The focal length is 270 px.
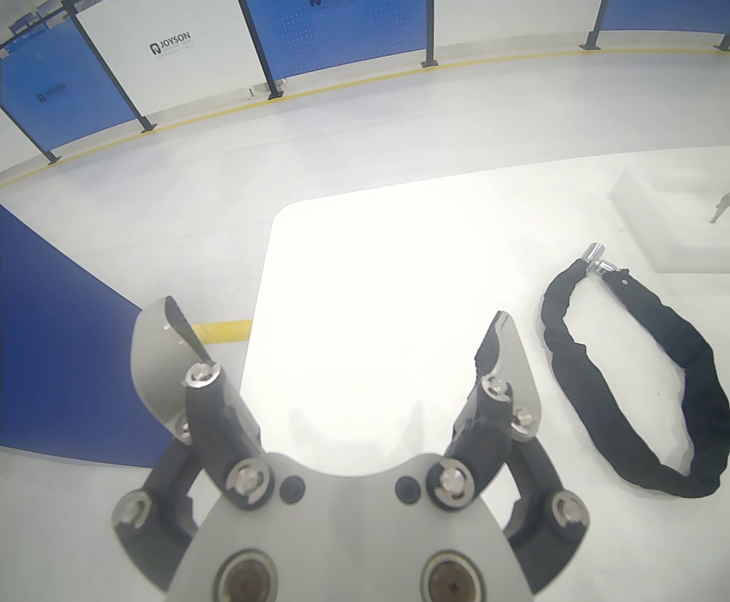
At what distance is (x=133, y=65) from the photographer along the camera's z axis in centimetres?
240.2

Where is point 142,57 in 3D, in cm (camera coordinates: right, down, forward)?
(-201.0, -232.4, 234.9)

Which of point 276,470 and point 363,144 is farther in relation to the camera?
point 363,144

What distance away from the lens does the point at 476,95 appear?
6.753ft

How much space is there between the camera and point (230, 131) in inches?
95.08

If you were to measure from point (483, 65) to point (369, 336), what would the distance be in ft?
10.551

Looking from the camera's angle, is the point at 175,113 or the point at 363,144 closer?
the point at 363,144

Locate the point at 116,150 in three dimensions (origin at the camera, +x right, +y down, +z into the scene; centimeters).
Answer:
(-256.6, -164.2, 276.4)

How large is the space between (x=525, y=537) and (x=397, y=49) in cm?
345.2

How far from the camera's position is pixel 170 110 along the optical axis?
9.303ft

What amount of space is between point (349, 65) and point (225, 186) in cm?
193.0

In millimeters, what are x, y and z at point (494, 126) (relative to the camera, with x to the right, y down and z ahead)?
(944, -1185, 1777)

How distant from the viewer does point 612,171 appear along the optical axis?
0.418 m

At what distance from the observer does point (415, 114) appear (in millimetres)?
2026

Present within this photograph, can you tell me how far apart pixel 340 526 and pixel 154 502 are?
1.92 inches

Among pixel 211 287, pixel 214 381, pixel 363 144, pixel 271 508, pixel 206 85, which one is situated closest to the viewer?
pixel 271 508

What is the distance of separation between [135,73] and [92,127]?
3.199 ft

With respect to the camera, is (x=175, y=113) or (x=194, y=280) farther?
(x=175, y=113)

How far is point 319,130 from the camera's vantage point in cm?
213.0

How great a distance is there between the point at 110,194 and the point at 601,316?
3.140 metres

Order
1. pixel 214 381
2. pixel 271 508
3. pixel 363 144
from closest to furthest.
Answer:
1. pixel 271 508
2. pixel 214 381
3. pixel 363 144

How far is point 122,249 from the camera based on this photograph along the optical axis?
5.577ft

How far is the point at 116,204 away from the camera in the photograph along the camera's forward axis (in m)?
2.056
